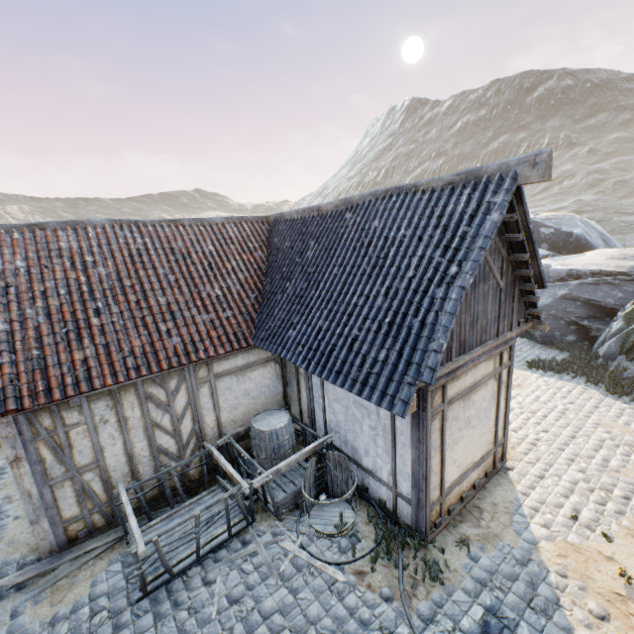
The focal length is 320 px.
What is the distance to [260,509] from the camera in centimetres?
643

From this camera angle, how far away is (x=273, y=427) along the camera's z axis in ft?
23.2

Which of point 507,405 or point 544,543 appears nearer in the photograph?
point 544,543

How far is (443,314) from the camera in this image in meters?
4.30

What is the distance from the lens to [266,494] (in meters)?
6.57

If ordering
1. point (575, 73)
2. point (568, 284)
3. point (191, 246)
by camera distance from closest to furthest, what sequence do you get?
1. point (191, 246)
2. point (568, 284)
3. point (575, 73)

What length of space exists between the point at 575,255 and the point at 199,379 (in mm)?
22268

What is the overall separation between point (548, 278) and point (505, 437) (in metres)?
11.4

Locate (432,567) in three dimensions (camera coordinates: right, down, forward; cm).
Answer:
(179, 388, 492)

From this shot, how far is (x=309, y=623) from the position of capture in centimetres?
446

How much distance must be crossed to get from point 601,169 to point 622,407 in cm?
6344

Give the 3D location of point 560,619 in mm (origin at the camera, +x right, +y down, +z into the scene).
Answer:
(3288, 4091, 4285)

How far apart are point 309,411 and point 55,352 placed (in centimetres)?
520

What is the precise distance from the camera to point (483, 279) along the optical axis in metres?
5.42

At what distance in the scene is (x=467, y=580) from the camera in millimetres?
4855

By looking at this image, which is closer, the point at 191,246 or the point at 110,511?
the point at 110,511

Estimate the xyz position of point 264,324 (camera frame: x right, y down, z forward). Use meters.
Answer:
(-1.23, 0.17, 7.38)

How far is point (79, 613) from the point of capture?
4.82m

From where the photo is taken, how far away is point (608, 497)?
19.9ft

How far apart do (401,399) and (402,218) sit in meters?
3.36

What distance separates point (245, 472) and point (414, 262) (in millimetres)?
5901

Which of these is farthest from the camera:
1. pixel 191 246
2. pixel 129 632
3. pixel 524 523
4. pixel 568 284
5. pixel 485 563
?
pixel 568 284

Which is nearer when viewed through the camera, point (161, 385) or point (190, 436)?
point (161, 385)
